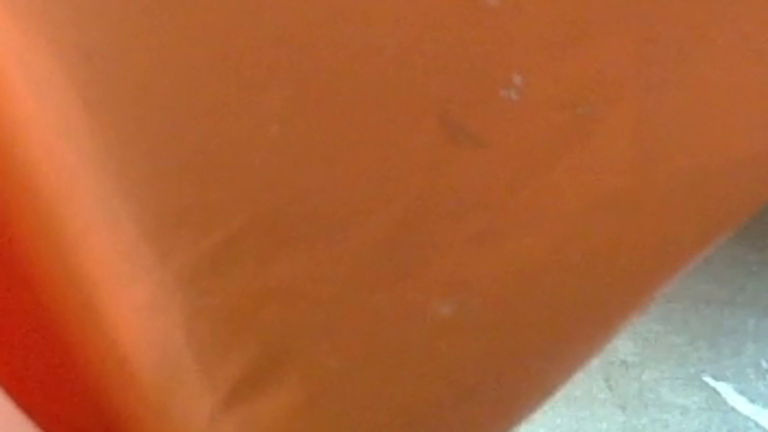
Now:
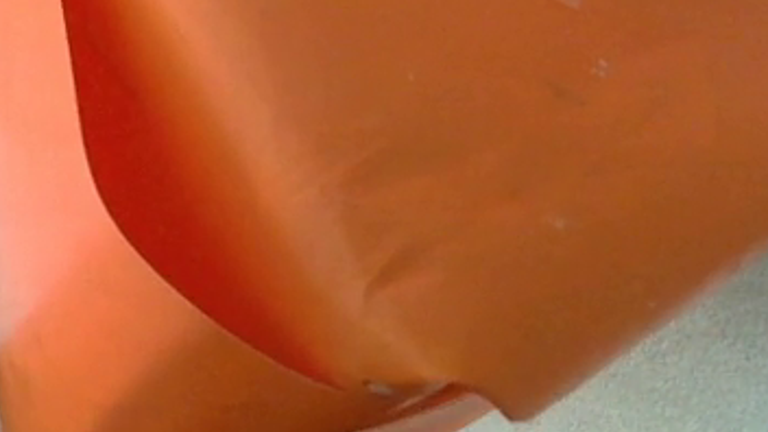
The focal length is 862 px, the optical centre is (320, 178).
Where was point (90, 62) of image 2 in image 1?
moved
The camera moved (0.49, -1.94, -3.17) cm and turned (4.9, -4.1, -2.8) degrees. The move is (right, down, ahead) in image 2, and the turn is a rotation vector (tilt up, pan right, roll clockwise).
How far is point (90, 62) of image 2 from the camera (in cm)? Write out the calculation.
Same point in image 1: it moved, so can't triangulate
Depth by eye: about 6.7 cm
